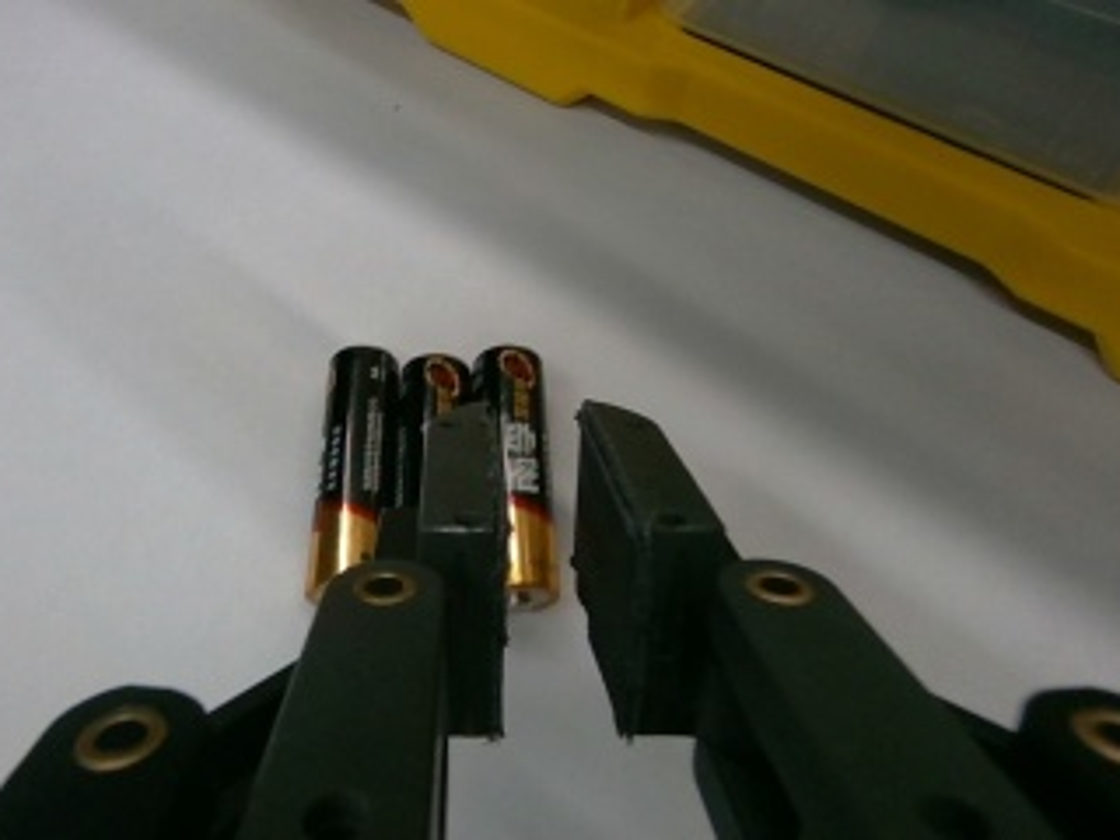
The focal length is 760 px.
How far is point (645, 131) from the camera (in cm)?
19.7
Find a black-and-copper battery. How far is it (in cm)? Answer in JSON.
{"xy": [355, 460], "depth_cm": 13.5}
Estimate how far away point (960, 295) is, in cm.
16.5
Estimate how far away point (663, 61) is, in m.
0.178
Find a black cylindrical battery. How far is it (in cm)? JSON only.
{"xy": [432, 376], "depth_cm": 13.8}
